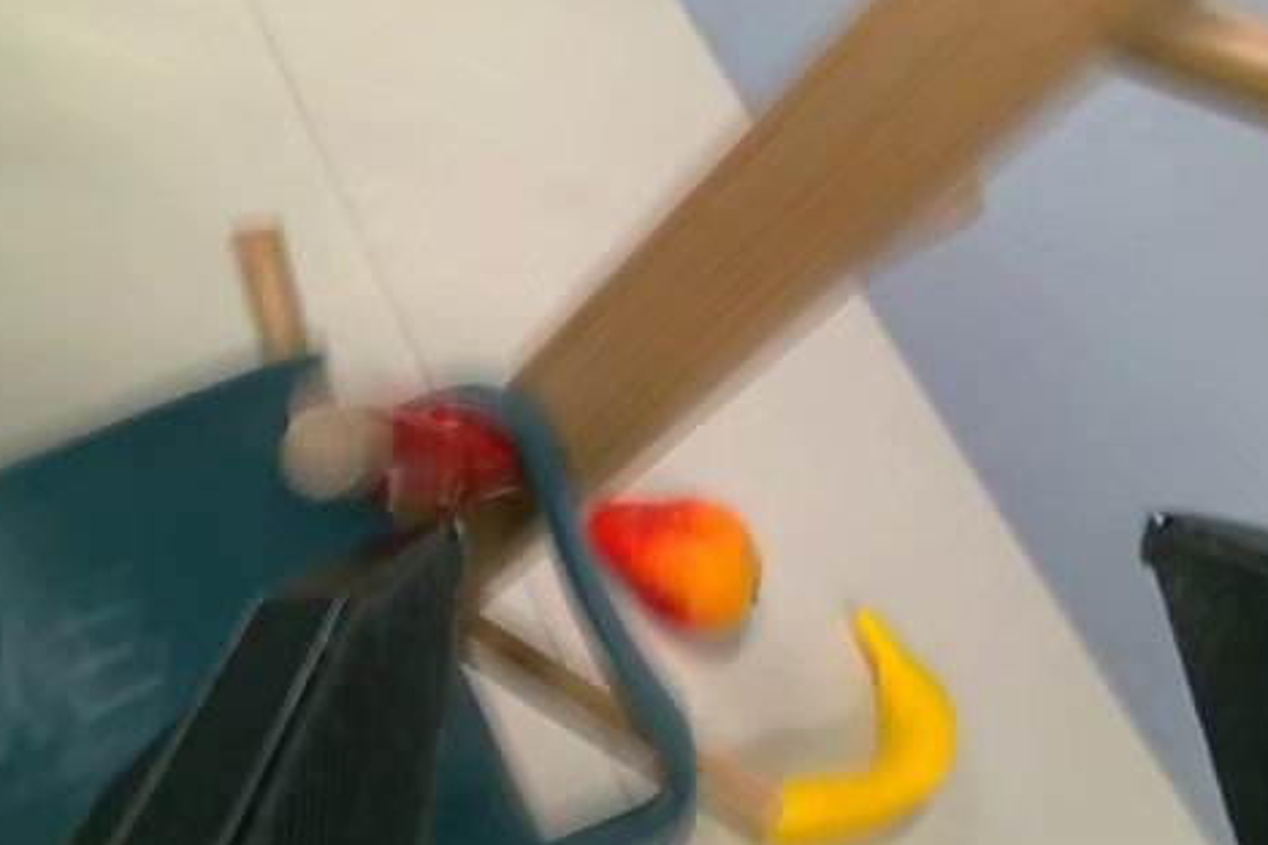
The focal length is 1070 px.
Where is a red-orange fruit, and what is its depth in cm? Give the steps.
Pixel: (675, 561)
Opposite edges: (634, 598), (730, 510)
Span in pixels = sqrt((730 - 634)**2 + (598 - 510)**2) = 130 px
Actual span ~ 5.1 cm
Distance from the camera = focal length * actual span / span in pixels = 1070 * 5.1 / 130 = 42.0 cm
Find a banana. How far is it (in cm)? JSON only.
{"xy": [917, 743], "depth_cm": 43.1}
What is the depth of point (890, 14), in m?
0.120
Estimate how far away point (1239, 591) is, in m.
0.087
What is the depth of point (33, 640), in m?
0.121
